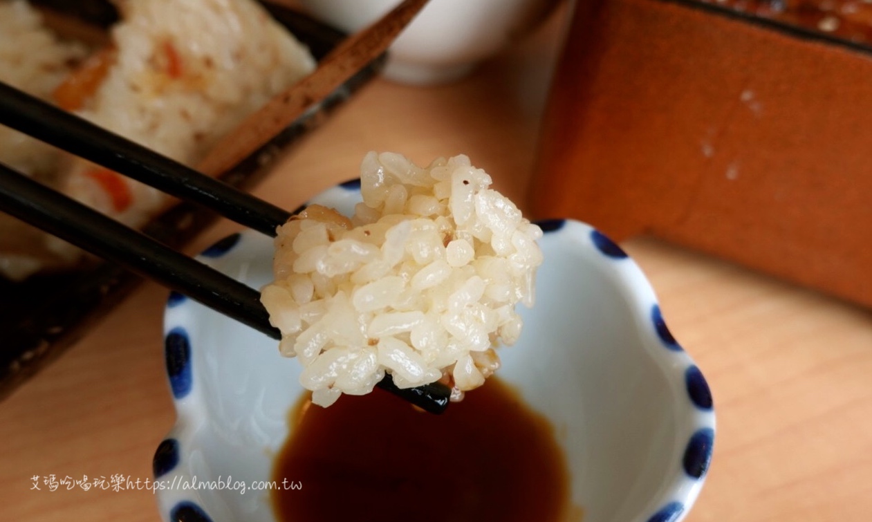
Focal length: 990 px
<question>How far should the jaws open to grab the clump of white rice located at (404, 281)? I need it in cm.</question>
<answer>About 3.8 cm.</answer>
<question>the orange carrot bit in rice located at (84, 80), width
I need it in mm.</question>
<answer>Around 6 mm, I'd say.</answer>
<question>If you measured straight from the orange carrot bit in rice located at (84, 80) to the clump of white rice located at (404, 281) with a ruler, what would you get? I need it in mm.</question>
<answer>It's about 106 mm.</answer>
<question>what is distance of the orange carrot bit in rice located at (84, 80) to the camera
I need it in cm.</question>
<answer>About 20.6 cm.</answer>
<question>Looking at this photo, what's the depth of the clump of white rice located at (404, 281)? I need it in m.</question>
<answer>About 0.137 m.</answer>
